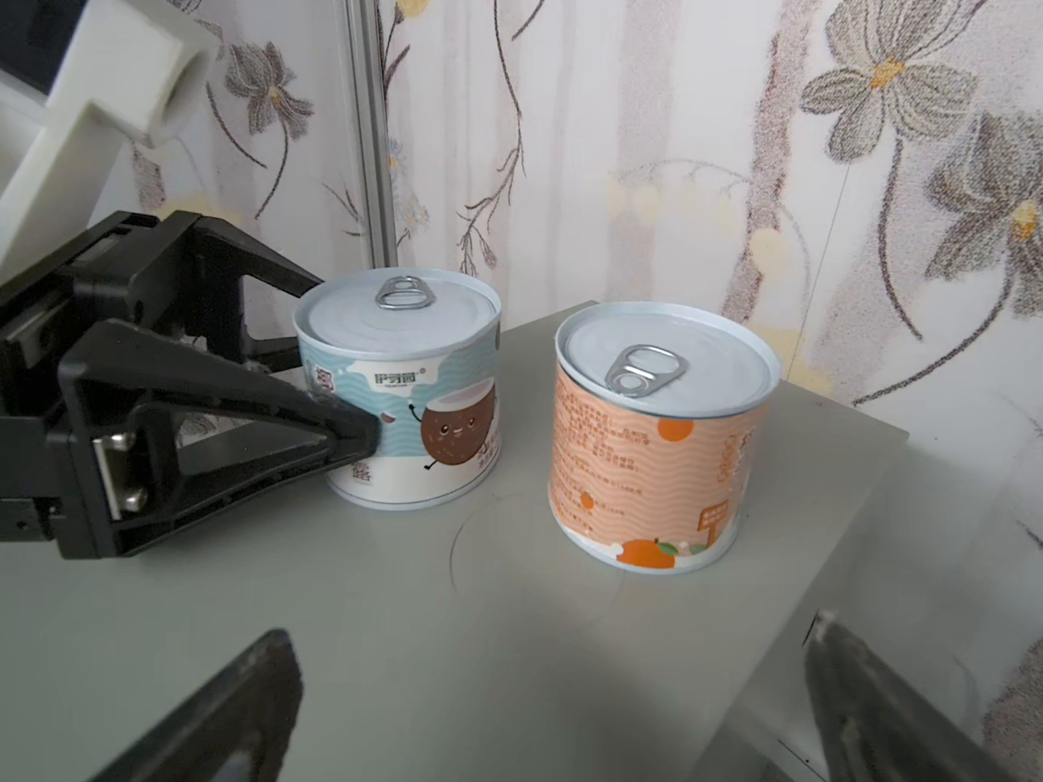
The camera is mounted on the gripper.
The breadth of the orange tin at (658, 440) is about sixty-four millimetres.
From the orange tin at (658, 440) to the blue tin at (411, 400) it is eighty-two millimetres.
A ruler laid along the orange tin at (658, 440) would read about ninety-four millimetres.
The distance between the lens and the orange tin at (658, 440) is one hundred fifty-three millimetres.
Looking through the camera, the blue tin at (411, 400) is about one hundred seventy-five millimetres away.
